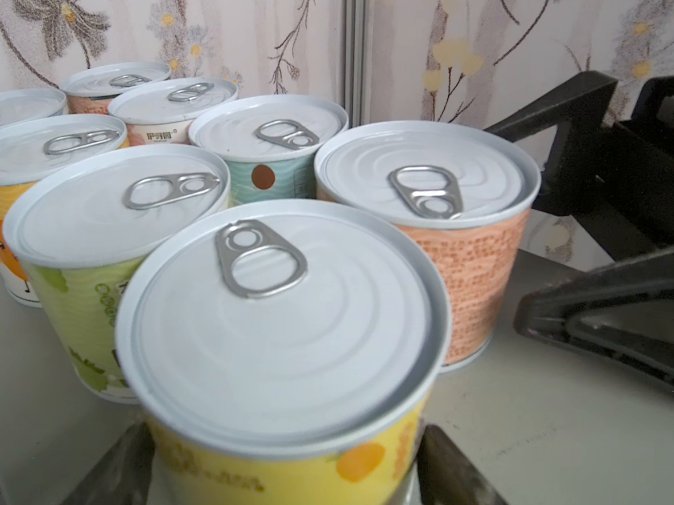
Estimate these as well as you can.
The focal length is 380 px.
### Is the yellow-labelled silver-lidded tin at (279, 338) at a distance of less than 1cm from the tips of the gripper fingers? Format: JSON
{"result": false}

